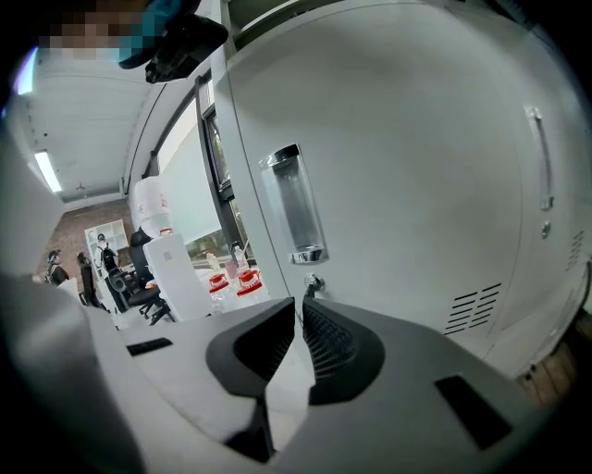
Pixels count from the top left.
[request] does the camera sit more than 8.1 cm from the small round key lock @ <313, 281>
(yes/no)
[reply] yes
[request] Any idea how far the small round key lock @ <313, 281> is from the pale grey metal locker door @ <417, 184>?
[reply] 12.4 cm
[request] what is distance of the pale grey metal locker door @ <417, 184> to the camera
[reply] 8.2 cm
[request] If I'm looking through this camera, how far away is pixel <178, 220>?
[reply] 168.1 cm
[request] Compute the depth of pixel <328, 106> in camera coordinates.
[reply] 8.9 cm
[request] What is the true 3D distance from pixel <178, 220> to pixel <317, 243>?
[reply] 238.3 cm
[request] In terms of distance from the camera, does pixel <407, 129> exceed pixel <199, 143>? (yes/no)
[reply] no
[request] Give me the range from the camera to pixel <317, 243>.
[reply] 12.5 cm
